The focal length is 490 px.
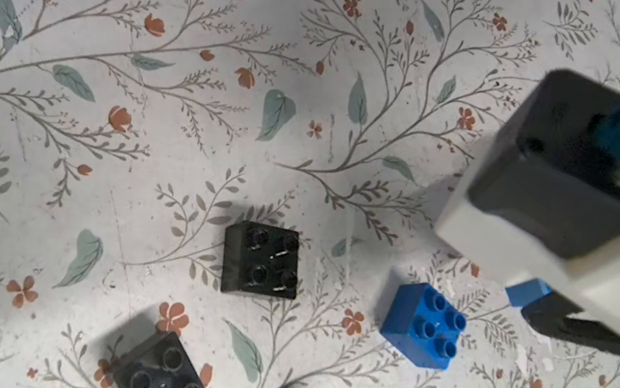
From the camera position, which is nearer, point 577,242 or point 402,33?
point 577,242

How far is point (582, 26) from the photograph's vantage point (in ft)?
1.573

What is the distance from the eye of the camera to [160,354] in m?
0.192

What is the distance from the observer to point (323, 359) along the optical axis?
26.2 centimetres

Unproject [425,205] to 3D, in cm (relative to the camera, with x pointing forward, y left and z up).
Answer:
(33.0, -6.5, -0.8)

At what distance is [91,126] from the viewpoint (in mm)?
213

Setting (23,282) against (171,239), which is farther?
(171,239)

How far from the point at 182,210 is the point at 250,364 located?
78 millimetres

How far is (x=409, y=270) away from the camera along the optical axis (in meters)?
0.311

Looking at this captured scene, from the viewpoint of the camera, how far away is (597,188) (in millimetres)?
143

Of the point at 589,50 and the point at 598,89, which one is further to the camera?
the point at 589,50

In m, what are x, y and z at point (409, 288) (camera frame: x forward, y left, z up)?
(0.295, -0.051, -0.050)

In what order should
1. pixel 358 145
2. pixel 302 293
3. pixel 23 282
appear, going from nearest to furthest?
1. pixel 23 282
2. pixel 302 293
3. pixel 358 145

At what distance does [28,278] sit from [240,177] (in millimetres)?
116

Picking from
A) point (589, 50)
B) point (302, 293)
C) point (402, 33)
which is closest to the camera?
point (302, 293)

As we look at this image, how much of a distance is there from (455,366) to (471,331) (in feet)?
0.081

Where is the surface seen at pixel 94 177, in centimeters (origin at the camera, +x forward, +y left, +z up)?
(20.9, 9.9, 0.7)

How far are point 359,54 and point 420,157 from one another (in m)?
0.071

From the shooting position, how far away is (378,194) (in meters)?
0.309

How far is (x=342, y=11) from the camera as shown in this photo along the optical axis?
325 millimetres

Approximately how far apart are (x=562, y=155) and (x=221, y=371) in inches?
6.23

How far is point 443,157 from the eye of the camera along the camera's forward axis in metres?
0.348

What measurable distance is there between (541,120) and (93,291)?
0.557 feet
